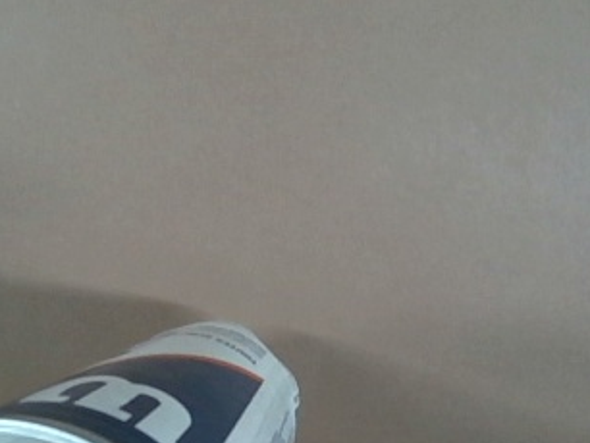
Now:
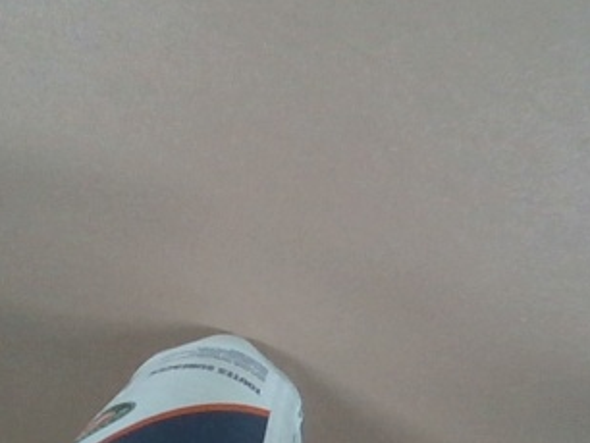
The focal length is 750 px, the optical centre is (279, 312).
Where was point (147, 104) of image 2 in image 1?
[127, 253]
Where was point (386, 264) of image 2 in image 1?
[335, 369]
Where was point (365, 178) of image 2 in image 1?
[313, 301]
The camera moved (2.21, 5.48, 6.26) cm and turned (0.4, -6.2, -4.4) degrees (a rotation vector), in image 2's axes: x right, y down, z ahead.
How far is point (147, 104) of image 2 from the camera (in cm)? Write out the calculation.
In image 1: (127, 253)
Lens distortion: small
Corrected for the turn = (127, 253) rotated by (-0.4, 6.2, 4.4) degrees = (215, 251)
Shift in y = 251 − 104 = 147 px
Pixels from centre = 251 − 312 = -61 px
Depth = (focal length × move down − pixels from centre × move ahead) ÷ shift = (750 × 5.48 − (-61) × 6.26) ÷ 147 = (4110 − (-381.86)) ÷ 147 = 4491.86 ÷ 147 = 30.6 cm
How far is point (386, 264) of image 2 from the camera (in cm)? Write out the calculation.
In image 1: (335, 369)
Lens distortion: small
Corrected for the turn = (335, 369) rotated by (-0.4, 6.2, 4.4) degrees = (413, 382)
Shift in y = 382 − 264 = 118 px
Pixels from centre = 382 − 312 = 70 px
Depth = (focal length × move down − pixels from centre × move ahead) ÷ shift = (750 × 5.48 − 70 × 6.26) ÷ 118 = (4110 − 438.2) ÷ 118 = 3671.8 ÷ 118 = 31.1 cm
